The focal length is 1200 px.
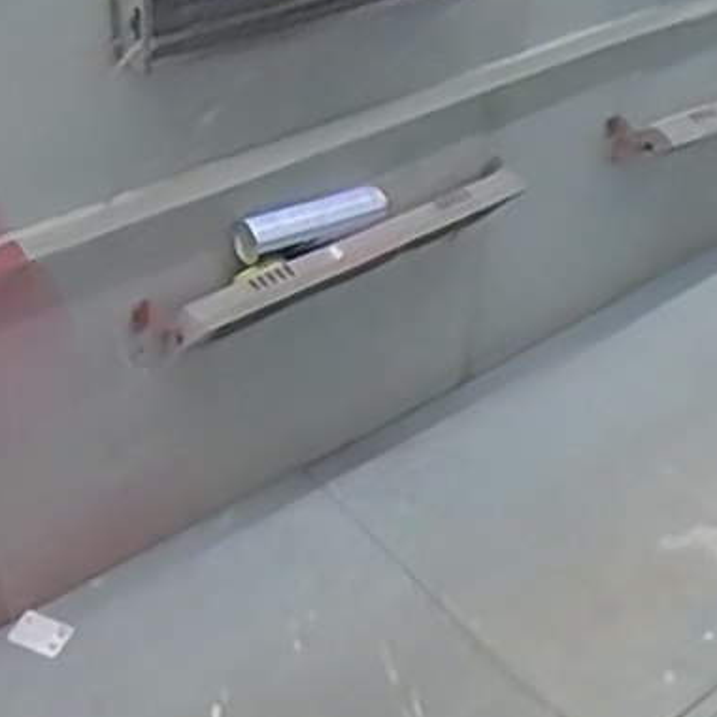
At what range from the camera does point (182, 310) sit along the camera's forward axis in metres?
1.728

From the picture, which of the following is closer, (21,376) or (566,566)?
(21,376)

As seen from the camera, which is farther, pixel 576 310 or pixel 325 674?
pixel 576 310

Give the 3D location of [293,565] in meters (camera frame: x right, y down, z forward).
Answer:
(-0.107, 0.341, 2.042)

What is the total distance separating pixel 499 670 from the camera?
189.5 centimetres

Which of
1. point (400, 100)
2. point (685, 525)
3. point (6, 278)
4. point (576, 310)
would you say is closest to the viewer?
point (6, 278)

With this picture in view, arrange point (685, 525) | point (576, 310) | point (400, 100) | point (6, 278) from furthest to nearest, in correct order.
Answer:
1. point (576, 310)
2. point (685, 525)
3. point (400, 100)
4. point (6, 278)

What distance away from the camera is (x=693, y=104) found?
2219 mm

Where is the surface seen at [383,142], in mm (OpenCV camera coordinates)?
(41, -349, 1922)

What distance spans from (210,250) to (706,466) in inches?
40.74

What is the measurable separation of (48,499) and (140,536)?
19.9 cm

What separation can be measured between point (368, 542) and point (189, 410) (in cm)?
38.8

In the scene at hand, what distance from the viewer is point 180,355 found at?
1.850 m

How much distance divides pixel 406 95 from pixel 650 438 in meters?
0.853

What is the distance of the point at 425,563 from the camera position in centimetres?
205.5

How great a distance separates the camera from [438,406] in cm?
238.3

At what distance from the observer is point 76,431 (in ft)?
6.107

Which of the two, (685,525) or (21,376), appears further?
(685,525)

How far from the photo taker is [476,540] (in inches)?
82.76

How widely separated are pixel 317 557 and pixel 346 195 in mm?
620

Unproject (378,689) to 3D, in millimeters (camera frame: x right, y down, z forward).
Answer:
(32, 499, 1867)

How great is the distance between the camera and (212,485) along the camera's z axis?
6.878 ft

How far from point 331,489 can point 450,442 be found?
26.8cm
